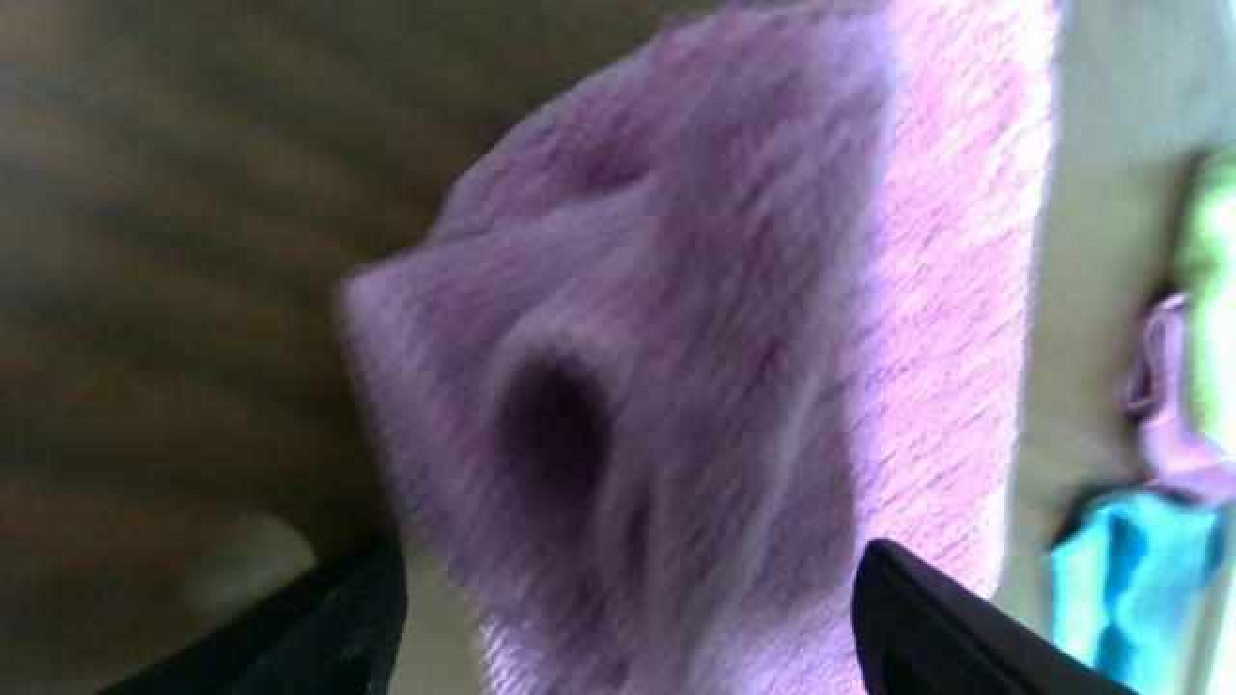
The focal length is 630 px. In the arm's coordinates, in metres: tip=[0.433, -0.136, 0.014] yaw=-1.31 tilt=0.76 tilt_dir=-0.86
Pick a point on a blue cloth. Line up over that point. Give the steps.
Blue cloth: pixel (1134, 566)
Going straight down, the gripper lands at: (534, 520)
Offset right in the picture ≈ 0.394 m
Offset up in the picture ≈ -0.131 m
Picture right, in the arm's axes = (cos(yaw), sin(yaw)) = (cos(-1.31), sin(-1.31)) = (0.258, -0.966)
Picture up, in the arm's axes = (-sin(yaw), cos(yaw)) = (0.966, 0.258)
Move = offset right × picture right + offset up × picture up = 0.394 × (0.258, -0.966) + (-0.131) × (0.966, 0.258) = (-0.025, -0.414) m
Target = tip + move = (0.433, -0.136) + (-0.025, -0.414) = (0.408, -0.550) m
Length of the move = √((-0.025)² + (-0.414)²) = 0.415 m
Already lined up (within 0.02 m)? 0.415 ≥ 0.02, so no
